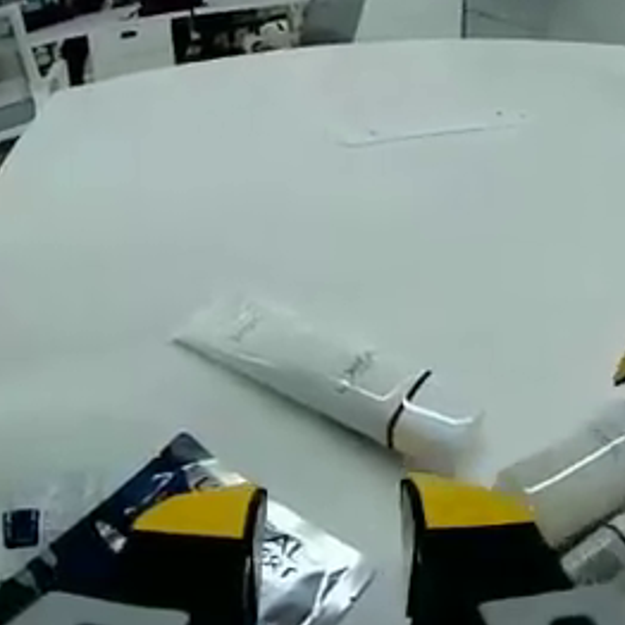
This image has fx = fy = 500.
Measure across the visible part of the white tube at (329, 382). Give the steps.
Actual size ≈ 4.0 cm
Endpoints: (316, 408), (352, 341)
Size in the image = √((352 - 316)² + (408 - 341)²) = 76 px
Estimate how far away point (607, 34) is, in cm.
246.8
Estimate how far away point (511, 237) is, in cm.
39.1
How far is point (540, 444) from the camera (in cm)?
22.8
